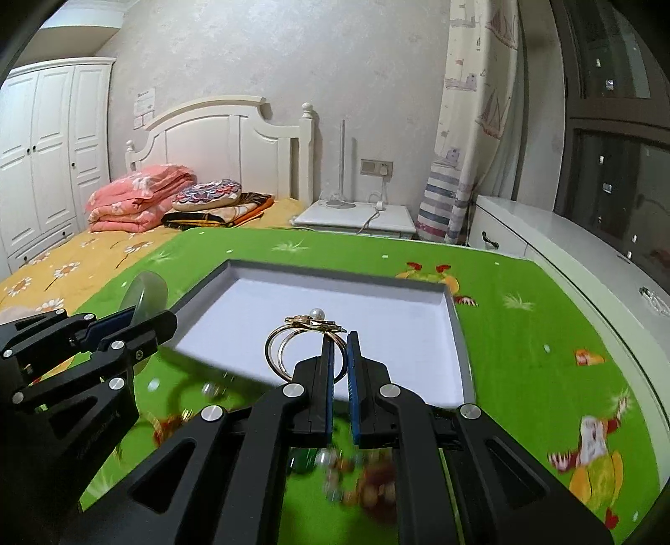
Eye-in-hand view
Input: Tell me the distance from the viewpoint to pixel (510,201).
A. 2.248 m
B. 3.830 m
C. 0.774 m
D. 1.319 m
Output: C
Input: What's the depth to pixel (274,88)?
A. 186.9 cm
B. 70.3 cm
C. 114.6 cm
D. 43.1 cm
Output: C
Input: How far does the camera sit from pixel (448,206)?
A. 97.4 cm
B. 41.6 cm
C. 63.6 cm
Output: A
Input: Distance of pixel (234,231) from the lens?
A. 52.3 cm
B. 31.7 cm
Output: A
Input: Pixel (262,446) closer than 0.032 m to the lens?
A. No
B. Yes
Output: A
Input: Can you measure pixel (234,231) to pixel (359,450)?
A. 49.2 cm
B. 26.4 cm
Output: A
